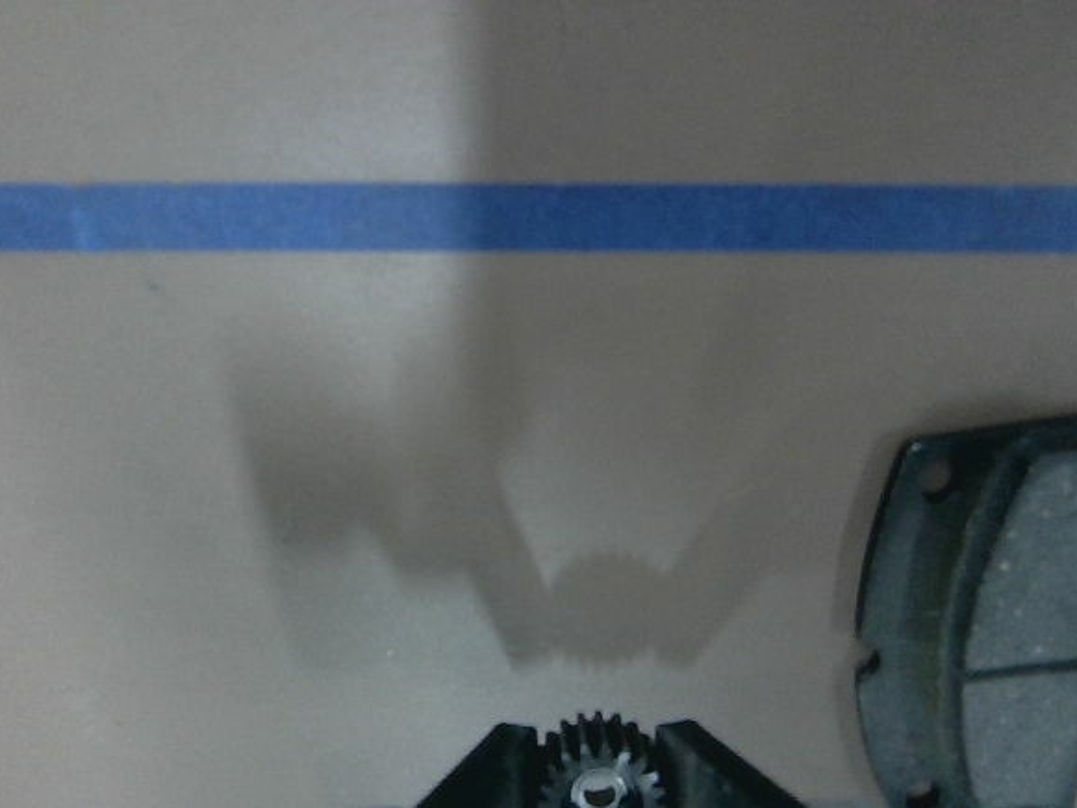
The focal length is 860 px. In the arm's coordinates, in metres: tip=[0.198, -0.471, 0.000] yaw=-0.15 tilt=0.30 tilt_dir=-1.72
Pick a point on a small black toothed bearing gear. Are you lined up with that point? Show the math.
Small black toothed bearing gear: at (601, 792)
Going straight down, the gripper lands at: (588, 715)
Error right in the picture ~ -0.001 m
Error up in the picture ~ 0.010 m, after correcting for the viewing angle (in raw pixels, the point is below the landing spot)
Picture right, in the arm's axes = (cos(yaw), sin(yaw)) = (cos(-0.15), sin(-0.15)) = (0.989, -0.149)
Picture up, in the arm's axes = (-sin(yaw), cos(yaw)) = (0.149, 0.989)
Move = error right * picture right + error up * picture up = -0.001 * (0.989, -0.149) + 0.010 * (0.149, 0.989) = (0.001, 0.010) m
New position = tip + move = (0.198, -0.471) + (0.001, 0.010) = (0.199, -0.461) m
Length of the move = sqrt(0.001**2 + 0.010**2) = 0.010 m
Lined up (within 0.02 m)? 0.010 < 0.02, so yes
